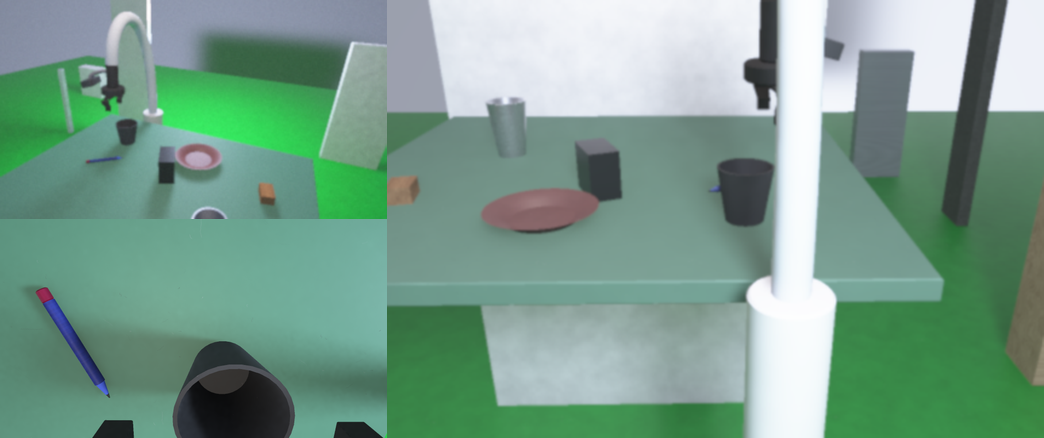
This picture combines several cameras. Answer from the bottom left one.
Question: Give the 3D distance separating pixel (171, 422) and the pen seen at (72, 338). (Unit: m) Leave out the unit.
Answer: 0.125

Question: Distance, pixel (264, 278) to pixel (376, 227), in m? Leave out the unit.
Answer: 0.095

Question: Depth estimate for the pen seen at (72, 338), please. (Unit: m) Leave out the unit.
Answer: 0.221

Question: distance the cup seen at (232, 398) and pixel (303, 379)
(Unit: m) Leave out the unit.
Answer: 0.071

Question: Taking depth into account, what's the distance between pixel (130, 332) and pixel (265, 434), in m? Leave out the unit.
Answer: 0.140

